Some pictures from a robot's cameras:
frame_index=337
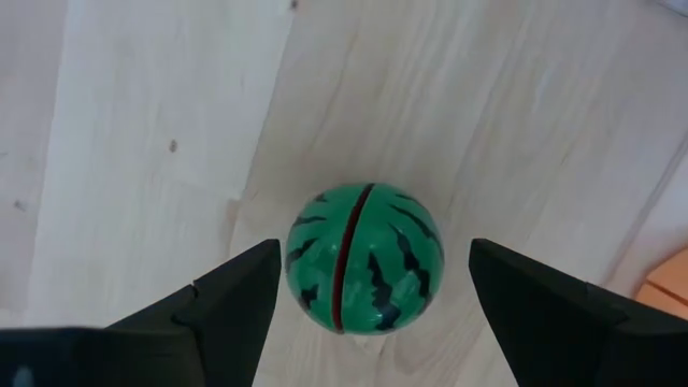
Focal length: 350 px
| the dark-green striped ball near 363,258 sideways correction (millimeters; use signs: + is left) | 4 |
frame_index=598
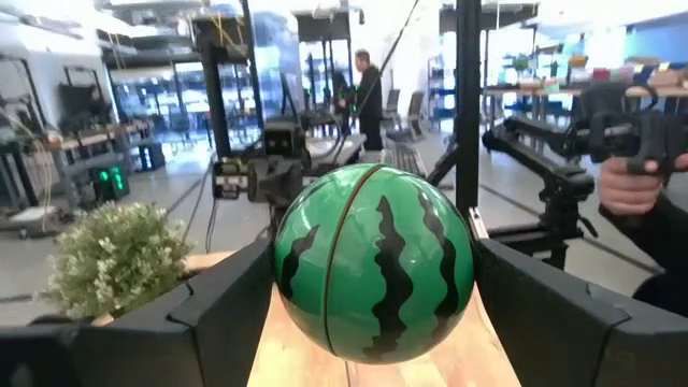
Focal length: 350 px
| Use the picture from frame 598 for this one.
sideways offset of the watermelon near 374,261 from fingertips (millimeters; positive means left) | 3 |
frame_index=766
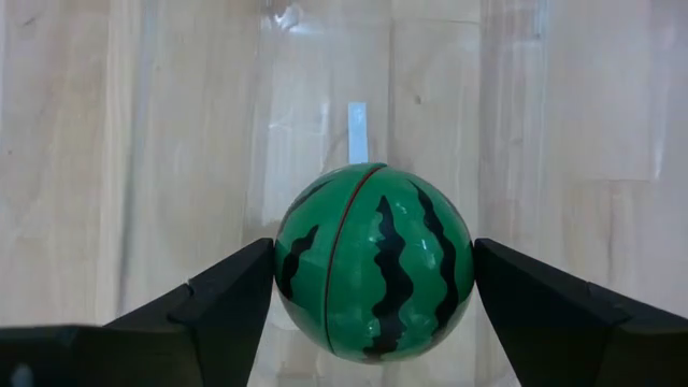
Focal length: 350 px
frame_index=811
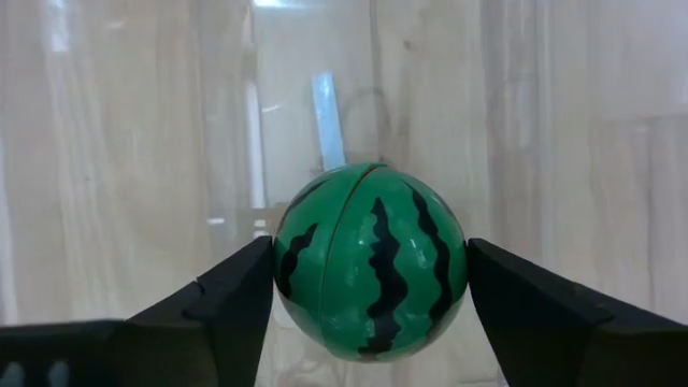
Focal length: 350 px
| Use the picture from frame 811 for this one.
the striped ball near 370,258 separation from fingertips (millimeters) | 24 |
